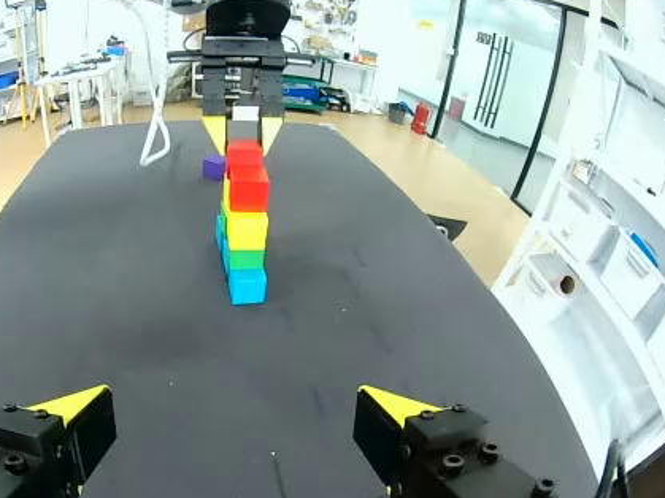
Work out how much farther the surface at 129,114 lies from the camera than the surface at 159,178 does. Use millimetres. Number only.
2509

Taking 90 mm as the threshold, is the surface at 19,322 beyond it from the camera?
Yes

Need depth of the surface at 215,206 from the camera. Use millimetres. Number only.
425

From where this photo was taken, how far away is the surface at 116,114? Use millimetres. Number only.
2534

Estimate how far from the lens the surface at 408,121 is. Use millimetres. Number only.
4563

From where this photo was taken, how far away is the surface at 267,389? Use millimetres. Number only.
238

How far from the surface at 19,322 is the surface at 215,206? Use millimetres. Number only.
285

